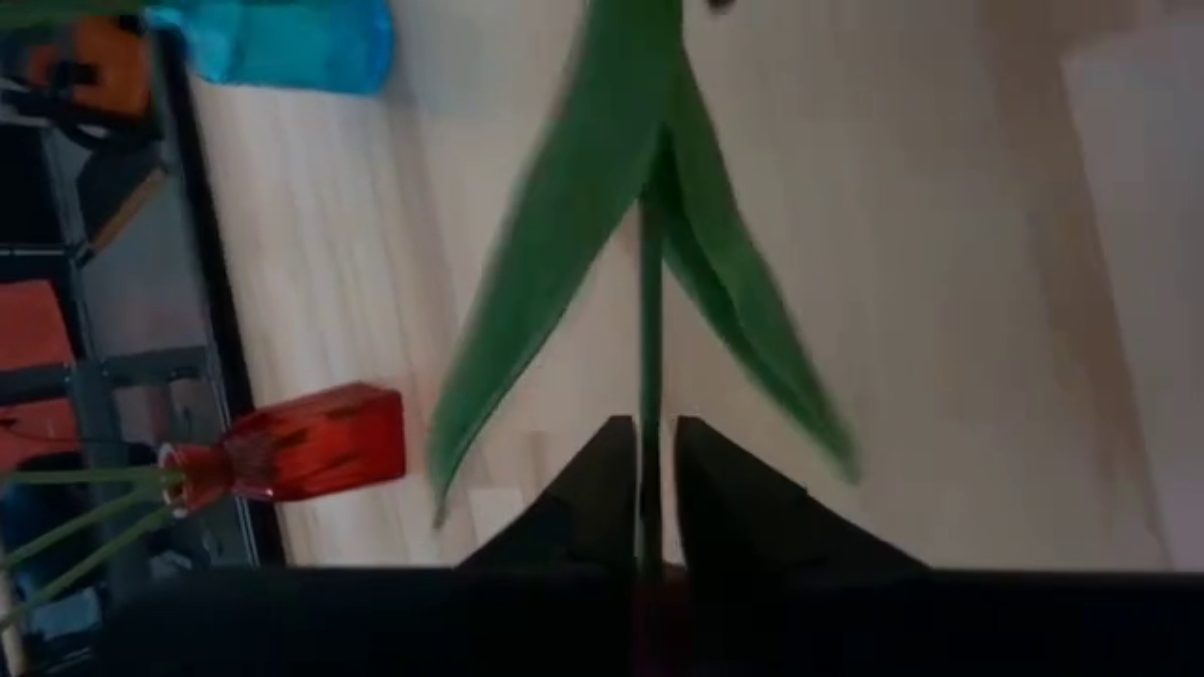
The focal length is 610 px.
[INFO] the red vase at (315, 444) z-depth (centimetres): 31.6
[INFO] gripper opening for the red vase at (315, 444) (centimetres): 5.1
